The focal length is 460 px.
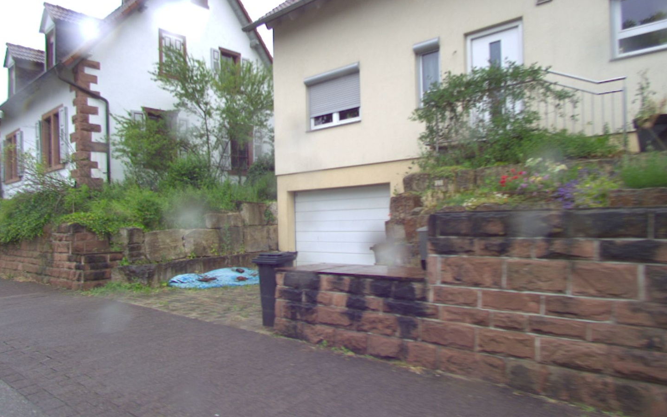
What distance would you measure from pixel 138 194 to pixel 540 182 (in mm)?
9431

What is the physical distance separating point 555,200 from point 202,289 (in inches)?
267

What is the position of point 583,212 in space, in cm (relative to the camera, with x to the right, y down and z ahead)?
(280, 5, 541)

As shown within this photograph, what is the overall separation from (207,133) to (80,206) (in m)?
4.89

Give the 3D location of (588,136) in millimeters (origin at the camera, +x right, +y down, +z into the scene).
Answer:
(3477, -960, 6594)

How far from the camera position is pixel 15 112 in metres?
18.7

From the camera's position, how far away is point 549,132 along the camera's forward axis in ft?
25.2

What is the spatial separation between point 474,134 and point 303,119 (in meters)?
5.19

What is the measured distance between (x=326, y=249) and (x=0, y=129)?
17.7 meters

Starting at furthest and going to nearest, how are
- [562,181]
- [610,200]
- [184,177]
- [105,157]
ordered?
[105,157]
[184,177]
[562,181]
[610,200]

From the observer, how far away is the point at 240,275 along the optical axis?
1067cm

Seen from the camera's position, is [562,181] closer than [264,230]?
Yes

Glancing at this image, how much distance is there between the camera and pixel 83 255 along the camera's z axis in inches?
383

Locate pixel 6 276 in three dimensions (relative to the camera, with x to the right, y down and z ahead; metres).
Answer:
(-8.62, 1.75, 11.72)

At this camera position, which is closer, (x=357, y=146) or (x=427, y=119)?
(x=427, y=119)

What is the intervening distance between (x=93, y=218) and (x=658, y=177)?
9987mm

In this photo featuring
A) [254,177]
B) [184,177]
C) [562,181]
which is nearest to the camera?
[562,181]

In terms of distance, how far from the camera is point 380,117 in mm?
10420

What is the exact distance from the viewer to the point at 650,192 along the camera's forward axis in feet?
16.8

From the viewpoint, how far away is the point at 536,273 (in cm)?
379

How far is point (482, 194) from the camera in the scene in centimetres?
648

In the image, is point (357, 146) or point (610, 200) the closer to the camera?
point (610, 200)

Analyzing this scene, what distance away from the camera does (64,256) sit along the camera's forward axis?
973cm
